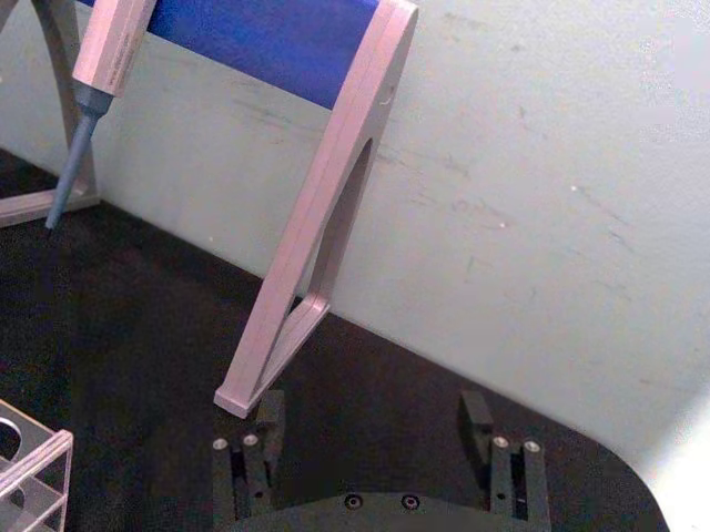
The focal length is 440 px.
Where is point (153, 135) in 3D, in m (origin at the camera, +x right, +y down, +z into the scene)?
(-0.205, -0.135, 0.449)

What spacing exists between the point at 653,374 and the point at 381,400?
0.820ft

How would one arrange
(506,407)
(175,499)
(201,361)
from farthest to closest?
(506,407) > (201,361) > (175,499)

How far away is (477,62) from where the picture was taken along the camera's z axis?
0.344 meters

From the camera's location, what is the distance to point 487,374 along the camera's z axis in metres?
0.433

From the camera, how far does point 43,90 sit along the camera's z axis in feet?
1.543

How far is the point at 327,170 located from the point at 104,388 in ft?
0.672

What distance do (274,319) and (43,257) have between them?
236 mm

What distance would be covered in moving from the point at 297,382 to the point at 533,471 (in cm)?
24.7

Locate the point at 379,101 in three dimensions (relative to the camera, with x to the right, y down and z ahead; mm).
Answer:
(17, -100, 265)

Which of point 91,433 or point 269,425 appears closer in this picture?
point 269,425

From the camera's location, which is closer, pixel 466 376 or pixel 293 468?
pixel 293 468

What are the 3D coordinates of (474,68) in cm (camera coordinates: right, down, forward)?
(9.7, -15.8, 34.6)

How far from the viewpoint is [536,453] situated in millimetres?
131

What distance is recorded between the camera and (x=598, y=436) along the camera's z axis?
0.423 meters

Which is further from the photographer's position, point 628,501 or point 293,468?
point 628,501

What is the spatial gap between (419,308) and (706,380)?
0.257 metres

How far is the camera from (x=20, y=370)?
27.7cm

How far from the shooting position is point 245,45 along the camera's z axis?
0.268 meters

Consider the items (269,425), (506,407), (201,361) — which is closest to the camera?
(269,425)

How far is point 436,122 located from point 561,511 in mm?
324

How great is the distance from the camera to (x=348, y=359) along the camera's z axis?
39.4 cm

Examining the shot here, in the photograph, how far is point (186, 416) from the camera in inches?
11.37
